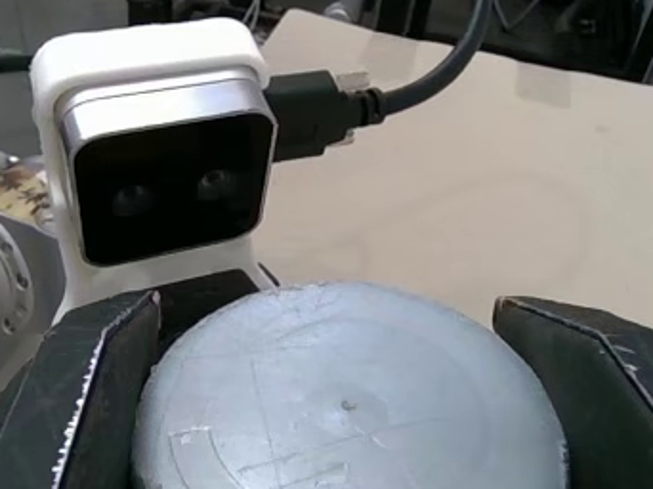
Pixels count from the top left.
the grey ribbed lid located at x=348, y=486 range from camera: 7.1 cm
nearest pick (the spot at pixel x=77, y=159, the spot at pixel x=373, y=384): the spot at pixel x=373, y=384
the spot at pixel x=113, y=339 depth value: 7.8 cm
closer to viewer the spot at pixel x=218, y=266 vs the spot at pixel x=14, y=440: the spot at pixel x=14, y=440
the spot at pixel x=562, y=354 depth value: 8.5 cm
the spot at pixel x=531, y=323 z-depth: 9.4 cm
the spot at pixel x=113, y=339 → the grey ribbed lid located at x=348, y=486 length: 2.8 cm
the spot at pixel x=77, y=159 → the spot at pixel x=14, y=440 length: 8.5 cm
